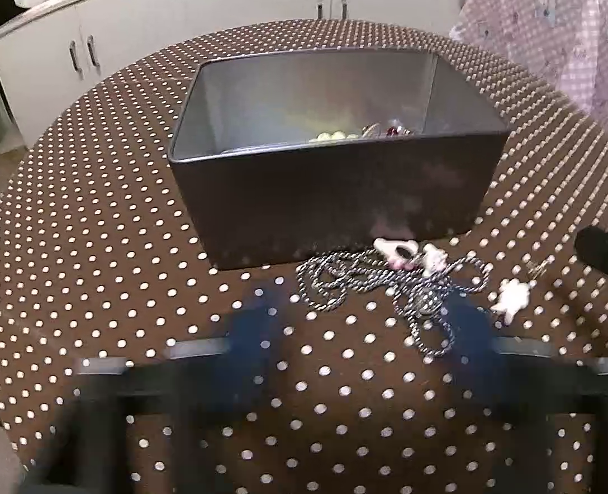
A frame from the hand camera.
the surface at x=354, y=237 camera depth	160 millimetres
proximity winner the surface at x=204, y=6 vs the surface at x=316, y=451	The surface at x=316, y=451
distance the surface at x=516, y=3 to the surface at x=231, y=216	981 millimetres
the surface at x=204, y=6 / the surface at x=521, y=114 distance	851 millimetres
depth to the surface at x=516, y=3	618 millimetres
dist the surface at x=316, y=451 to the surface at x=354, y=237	97 millimetres
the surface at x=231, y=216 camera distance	138 millimetres
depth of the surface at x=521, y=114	245 millimetres
